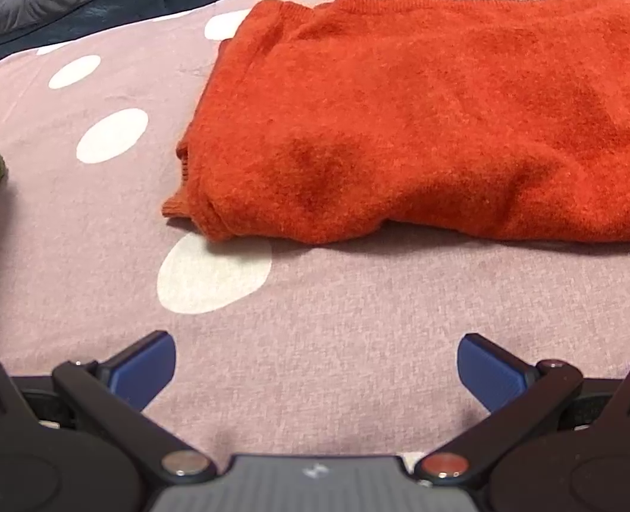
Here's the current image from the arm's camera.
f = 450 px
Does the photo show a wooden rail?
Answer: No
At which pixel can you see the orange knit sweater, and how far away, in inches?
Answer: x=476, y=113, 9.4 in
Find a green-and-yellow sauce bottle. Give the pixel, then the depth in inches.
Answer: I don't see the green-and-yellow sauce bottle anywhere in the frame.
